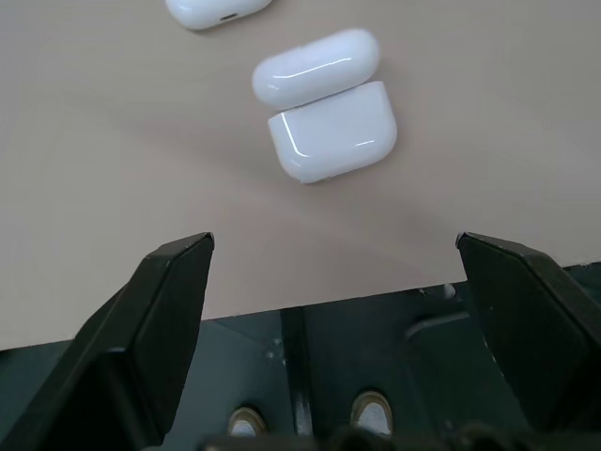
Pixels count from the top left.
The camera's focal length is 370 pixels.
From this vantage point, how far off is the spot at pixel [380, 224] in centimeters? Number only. 16
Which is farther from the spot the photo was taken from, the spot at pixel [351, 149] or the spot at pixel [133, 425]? spot at pixel [351, 149]
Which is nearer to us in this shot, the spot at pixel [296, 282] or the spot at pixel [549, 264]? spot at pixel [549, 264]
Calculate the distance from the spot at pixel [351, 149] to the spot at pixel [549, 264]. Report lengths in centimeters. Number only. 8
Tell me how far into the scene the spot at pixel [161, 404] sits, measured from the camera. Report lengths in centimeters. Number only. 7
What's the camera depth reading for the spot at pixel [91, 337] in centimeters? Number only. 6
